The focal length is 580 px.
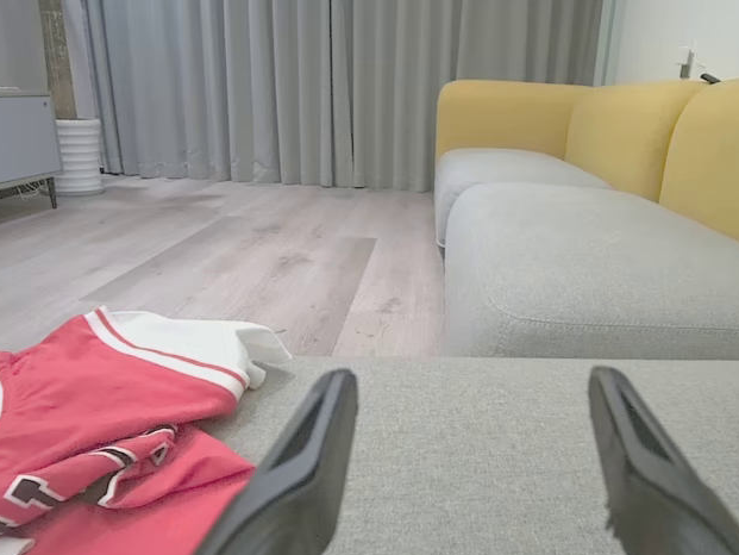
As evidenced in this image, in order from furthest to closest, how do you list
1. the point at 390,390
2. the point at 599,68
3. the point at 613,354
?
the point at 599,68, the point at 613,354, the point at 390,390

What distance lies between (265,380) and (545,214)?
827mm

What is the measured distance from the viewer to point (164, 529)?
269 millimetres

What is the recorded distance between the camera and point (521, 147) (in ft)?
9.443

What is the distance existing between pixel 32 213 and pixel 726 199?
273.7 cm

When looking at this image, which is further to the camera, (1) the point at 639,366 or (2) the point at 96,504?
(1) the point at 639,366

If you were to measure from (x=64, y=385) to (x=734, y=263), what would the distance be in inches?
34.32

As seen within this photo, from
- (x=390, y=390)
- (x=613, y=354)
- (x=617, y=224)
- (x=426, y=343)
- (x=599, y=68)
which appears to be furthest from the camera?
(x=599, y=68)

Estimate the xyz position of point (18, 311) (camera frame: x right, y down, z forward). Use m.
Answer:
(-0.893, 0.093, 1.645)

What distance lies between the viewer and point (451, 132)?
3055mm

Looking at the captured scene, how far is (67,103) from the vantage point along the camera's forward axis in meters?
3.191

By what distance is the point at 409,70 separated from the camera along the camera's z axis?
11.903ft

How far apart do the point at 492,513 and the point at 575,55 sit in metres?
3.756

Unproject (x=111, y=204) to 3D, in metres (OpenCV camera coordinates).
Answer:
(-1.198, -0.334, 3.018)

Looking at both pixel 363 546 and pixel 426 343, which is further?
pixel 426 343

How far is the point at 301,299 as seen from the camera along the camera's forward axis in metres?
1.737

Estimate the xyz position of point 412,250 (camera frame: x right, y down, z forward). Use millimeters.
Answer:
(172, -103, 2307)

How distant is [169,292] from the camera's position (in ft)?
5.865

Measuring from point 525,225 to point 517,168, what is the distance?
107.1 cm

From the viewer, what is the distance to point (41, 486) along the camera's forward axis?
259 millimetres

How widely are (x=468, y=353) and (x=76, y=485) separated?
53.9 centimetres

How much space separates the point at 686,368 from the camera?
440mm

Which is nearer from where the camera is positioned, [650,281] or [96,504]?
[96,504]
